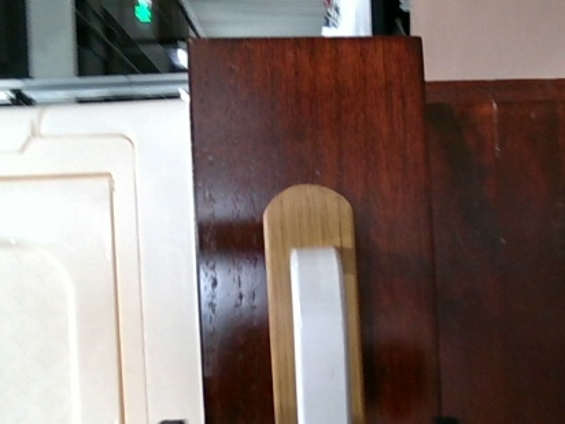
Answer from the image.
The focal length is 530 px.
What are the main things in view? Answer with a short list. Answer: Dark reddish-brown wood, pale wood strip, white bar, cream panel, pinkish wall
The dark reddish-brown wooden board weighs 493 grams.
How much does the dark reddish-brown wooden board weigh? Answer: 493 grams
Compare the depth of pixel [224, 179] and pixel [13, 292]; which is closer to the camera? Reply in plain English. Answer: It looks like pixel [224, 179] is nearer.
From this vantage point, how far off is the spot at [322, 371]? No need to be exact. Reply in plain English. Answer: 15 cm or so.
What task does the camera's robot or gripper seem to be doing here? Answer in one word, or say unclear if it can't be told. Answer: Unclear
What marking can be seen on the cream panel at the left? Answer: Raised, curved-corner border lines
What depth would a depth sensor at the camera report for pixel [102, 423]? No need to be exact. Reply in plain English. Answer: Approximately 27 cm.
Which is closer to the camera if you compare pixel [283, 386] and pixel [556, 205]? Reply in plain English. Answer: Pixel [283, 386] is the nearer one.
